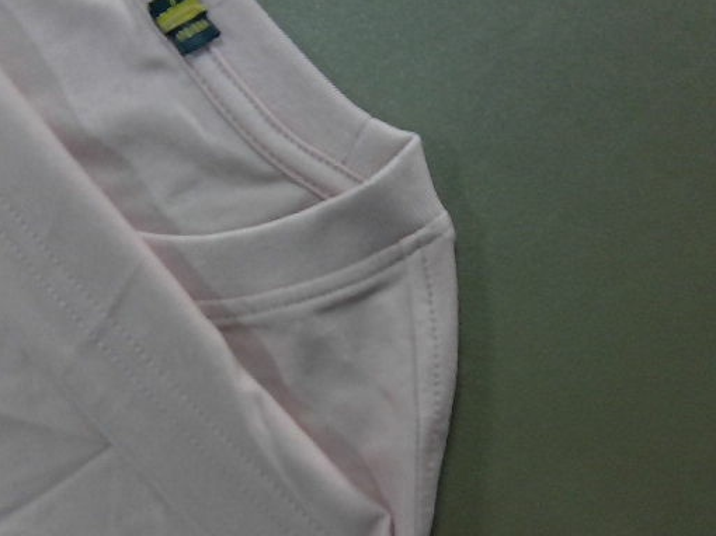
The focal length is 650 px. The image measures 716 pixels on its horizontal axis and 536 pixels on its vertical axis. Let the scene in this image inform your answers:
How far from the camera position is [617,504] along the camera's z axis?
0.501ft

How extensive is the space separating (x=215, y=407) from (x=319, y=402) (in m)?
0.025

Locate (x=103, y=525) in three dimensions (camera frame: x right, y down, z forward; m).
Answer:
(-0.062, 0.063, 0.155)

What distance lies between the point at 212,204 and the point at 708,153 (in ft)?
0.395

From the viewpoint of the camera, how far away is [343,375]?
156 millimetres

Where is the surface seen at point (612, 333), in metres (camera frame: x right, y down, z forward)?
(0.061, 0.016, 0.156)

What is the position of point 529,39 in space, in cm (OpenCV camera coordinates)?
(4.2, -5.6, 16.2)

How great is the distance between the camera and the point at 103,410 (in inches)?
6.16

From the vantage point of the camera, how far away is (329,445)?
15.5cm

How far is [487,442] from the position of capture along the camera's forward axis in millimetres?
155

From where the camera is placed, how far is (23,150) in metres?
0.156

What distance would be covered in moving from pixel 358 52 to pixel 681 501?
13.2 cm

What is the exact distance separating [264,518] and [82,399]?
0.054m

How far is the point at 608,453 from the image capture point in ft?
0.504

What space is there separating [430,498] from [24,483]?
0.100 m

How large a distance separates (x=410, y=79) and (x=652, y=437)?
0.339 ft

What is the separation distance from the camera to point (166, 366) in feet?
0.507

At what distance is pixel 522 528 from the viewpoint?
0.153 m
